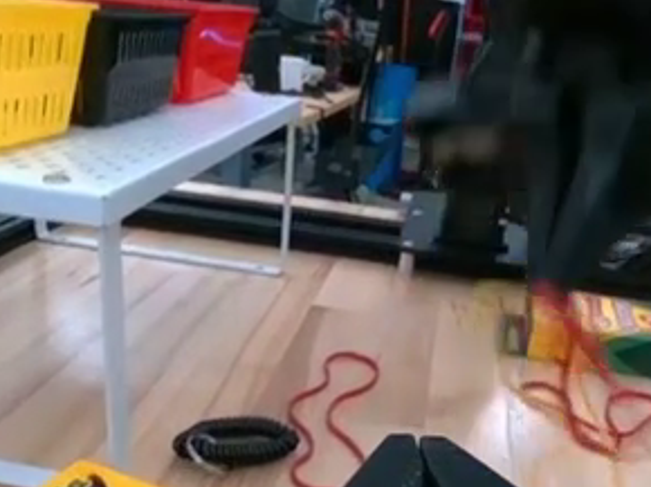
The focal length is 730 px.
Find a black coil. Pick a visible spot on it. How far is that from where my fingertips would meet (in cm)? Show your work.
Where the fingertips would meet: at (421, 474), depth ≈ 11.0 cm
Black coil: at (236, 440), depth ≈ 35.3 cm
Ahead = object depth − fingertip depth = 35.3 − 11.0 = 24.3 cm
Right of the fingertips ≈ -6.7 cm
Down from the fingertips ≈ 2.6 cm
Straight-line distance = √(ahead² + right² + down²) = √(24.3² + (-6.7)² + 2.6²) = 25.3 cm
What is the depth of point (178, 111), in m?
0.43
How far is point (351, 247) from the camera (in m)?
0.64
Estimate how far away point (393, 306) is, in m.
0.55
